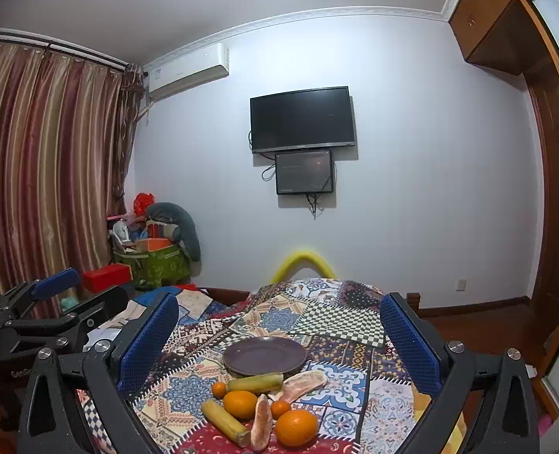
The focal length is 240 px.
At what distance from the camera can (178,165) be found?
6.231 feet

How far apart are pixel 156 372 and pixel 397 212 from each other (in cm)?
157.5

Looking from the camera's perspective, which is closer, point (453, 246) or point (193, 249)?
point (453, 246)

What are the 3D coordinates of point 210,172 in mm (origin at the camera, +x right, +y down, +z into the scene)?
(-541, -430, 1824)

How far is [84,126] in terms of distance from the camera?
4.596 ft

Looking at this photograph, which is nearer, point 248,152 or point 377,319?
point 377,319

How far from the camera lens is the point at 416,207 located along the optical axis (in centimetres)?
145.0

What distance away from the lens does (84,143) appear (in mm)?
1420

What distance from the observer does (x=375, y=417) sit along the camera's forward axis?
0.974ft

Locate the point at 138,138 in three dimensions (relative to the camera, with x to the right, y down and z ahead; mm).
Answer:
(-1409, -893, 2009)

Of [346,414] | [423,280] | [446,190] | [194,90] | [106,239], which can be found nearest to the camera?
[346,414]

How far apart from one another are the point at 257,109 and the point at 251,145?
0.891 ft

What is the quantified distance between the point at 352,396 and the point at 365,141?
1.509m

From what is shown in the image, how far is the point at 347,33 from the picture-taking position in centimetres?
136.7

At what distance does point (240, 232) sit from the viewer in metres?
1.822

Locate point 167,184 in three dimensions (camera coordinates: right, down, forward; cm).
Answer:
(-98.8, -37.9, 195.4)

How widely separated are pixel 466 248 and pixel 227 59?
239.3 centimetres

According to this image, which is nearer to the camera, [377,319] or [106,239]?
[377,319]

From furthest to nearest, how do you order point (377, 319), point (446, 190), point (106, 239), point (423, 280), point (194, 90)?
point (194, 90)
point (106, 239)
point (423, 280)
point (446, 190)
point (377, 319)

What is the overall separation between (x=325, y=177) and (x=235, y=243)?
2.738ft

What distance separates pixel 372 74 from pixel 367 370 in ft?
5.783

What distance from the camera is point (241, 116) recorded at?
169.5 cm

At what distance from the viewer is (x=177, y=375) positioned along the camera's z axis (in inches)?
15.83
